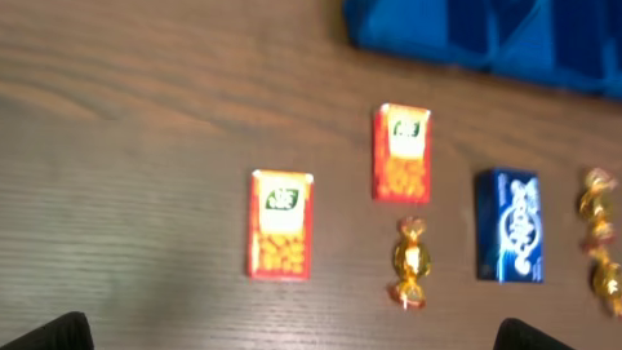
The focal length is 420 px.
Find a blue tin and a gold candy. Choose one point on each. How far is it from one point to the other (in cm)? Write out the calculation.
Blue tin: at (509, 213), depth ≈ 27.6 cm
Gold candy: at (412, 257), depth ≈ 26.8 cm
Gap across the image ≈ 7.2 cm
Depth gap = 27.6 - 26.8 = 0.8 cm
Total distance = √(gap across the image² + depth gap²) = √(7.2² + 0.8²) = 7.2 cm
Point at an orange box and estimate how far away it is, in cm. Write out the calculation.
Location: (280, 236)
Edges: (278, 279), (282, 172)
Size in the image = √((282 - 278)² + (279 - 172)²) = 107 px
Real size ≈ 6.4 cm
Distance from the camera = focal length · real size / size in the image = 420 · 6.4 / 107 = 25.1 cm
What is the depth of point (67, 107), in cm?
24.4
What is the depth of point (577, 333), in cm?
30.0
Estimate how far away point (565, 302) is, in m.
0.303
